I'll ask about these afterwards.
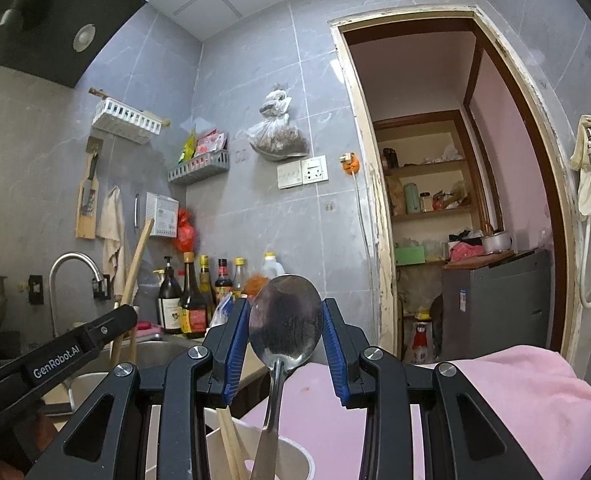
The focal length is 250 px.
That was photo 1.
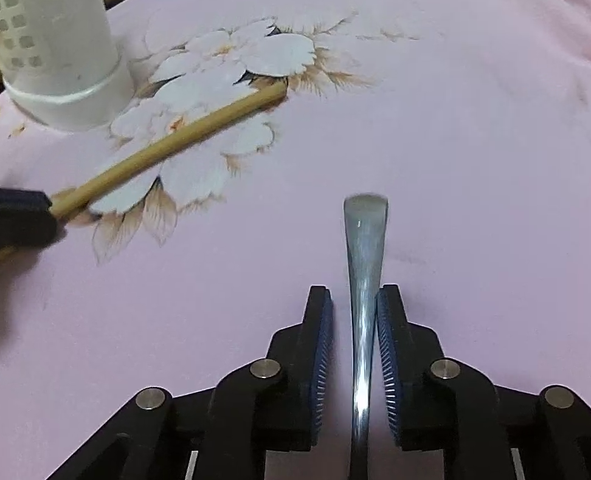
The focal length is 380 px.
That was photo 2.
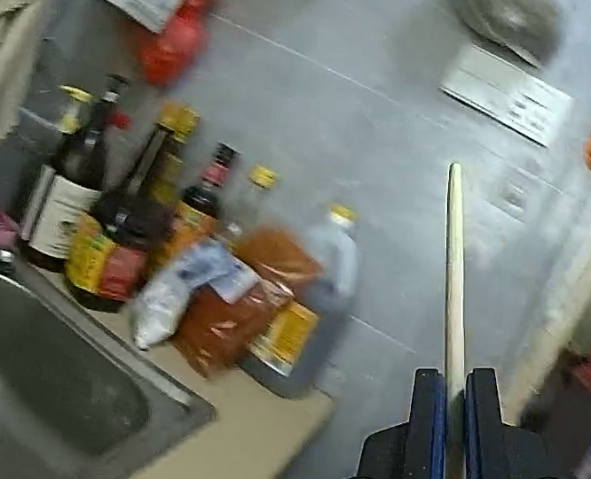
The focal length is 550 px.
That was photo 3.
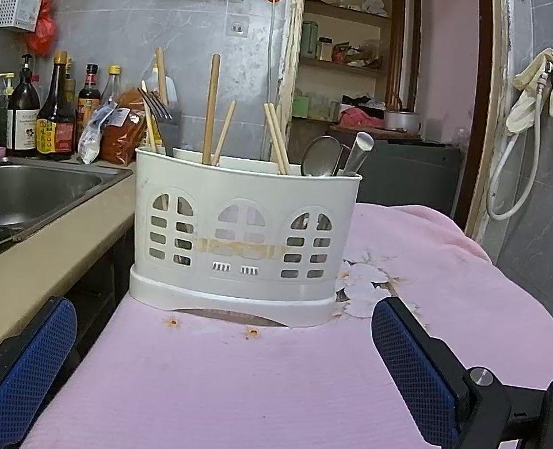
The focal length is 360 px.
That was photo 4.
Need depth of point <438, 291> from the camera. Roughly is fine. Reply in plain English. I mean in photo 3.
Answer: Roughly 732 mm.
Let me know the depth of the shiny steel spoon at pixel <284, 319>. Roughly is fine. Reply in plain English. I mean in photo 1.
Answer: About 112 mm from the camera.
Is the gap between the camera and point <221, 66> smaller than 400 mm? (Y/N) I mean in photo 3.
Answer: N
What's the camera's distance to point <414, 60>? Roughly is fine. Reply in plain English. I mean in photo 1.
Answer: 1391 mm, roughly.
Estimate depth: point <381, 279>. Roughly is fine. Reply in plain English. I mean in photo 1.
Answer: It's roughly 697 mm from the lens.
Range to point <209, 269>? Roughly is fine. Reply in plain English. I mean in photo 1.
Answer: Point <209, 269> sits about 931 mm away.
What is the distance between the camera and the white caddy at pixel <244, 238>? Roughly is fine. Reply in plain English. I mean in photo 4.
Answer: The camera is 265 mm from the white caddy at pixel <244, 238>.
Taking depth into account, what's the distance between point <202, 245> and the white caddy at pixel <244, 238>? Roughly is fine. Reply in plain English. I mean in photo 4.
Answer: roughly 33 mm
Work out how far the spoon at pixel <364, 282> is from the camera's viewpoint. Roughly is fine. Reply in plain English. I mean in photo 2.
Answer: The depth is 128 mm.
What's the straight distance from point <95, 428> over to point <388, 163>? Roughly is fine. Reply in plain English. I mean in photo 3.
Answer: I get 517 mm.
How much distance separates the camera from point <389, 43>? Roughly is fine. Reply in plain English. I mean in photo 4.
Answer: Roughly 2002 mm.
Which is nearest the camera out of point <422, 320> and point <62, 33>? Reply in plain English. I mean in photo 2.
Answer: It looks like point <422, 320> is nearer.
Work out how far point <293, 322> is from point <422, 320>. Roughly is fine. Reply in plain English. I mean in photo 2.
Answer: roughly 43 mm
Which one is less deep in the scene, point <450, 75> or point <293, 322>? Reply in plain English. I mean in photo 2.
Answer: Point <293, 322>, by the look of it.
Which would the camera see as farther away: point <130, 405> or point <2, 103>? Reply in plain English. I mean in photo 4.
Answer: Point <2, 103> is further.
